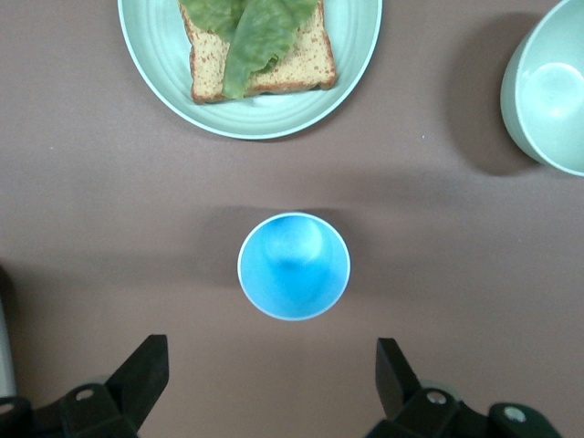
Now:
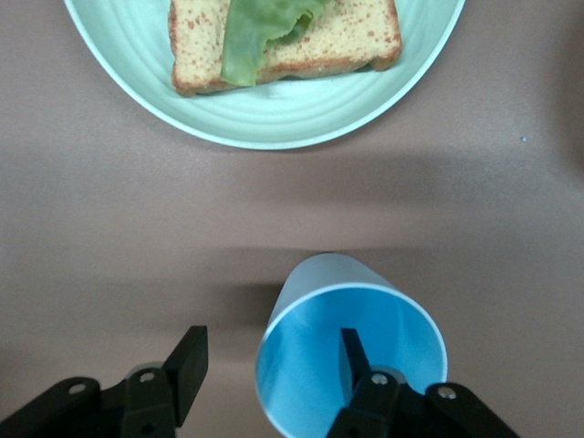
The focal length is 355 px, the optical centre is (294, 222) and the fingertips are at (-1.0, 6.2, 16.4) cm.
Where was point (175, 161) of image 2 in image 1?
[190, 146]
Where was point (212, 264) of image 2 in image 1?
[212, 217]
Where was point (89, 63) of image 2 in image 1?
[136, 80]
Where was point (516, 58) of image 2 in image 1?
[417, 83]
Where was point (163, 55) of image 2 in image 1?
[185, 77]
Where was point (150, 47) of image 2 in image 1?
[176, 72]
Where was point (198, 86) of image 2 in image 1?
[207, 98]
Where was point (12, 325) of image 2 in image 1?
[74, 258]
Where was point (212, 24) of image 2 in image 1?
[217, 59]
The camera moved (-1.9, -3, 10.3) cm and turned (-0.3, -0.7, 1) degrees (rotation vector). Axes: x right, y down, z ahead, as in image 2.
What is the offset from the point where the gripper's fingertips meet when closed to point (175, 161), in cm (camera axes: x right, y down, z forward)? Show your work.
In image 1: (190, 146)
Lens distortion: small
Without the rotation = (190, 146) rotated by (0.3, 0.7, -1) degrees = (193, 146)
Parallax in x = 193 - 175 = 18 px
Pixels from centre = 193 - 294 = -101 px
Depth = (focal length * move right - pixels from centre * move ahead) / parallax = (355 * (-1.9) - (-101) * 10.3) / 18 = (-674.5 - (-1040.3)) / 18 = 365.8 / 18 = 20.3 cm
Right of the camera = (x - centre x) * depth / focal length = (175 - 294) * 20.3 / 355 = -6.8 cm
Down from the camera = (y - centre y) * depth / focal length = (161 - 222) * 20.3 / 355 = -3.5 cm
Offset = (right, down, depth) - fingertips = (-6.8, -3.5, 20.3) - (-1.0, 6.2, 16.4) = (-5.8, -9.7, 3.9) cm
Between the fingers? no
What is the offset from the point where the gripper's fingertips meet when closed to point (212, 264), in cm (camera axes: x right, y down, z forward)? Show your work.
In image 1: (212, 217)
Lens distortion: small
Without the rotation = (212, 217) rotated by (0.3, 0.7, -1) degrees = (216, 217)
Parallax in y = 217 - 264 = -47 px
Pixels from centre = 217 - 222 = -5 px
Depth = (focal length * move down - pixels from centre * move ahead) / parallax = (355 * (-3) - (-5) * 10.3) / (-47) = (-1065 - (-51.5)) / (-47) = -1013.5 / (-47) = 21.6 cm
Right of the camera = (x - centre x) * depth / focal length = (212 - 294) * 21.6 / 355 = -5.0 cm
Down from the camera = (y - centre y) * depth / focal length = (264 - 222) * 21.6 / 355 = 2.6 cm
Offset = (right, down, depth) - fingertips = (-5.0, 2.6, 21.6) - (-1.0, 6.2, 16.4) = (-4.0, -3.6, 5.2) cm
Between the fingers? no
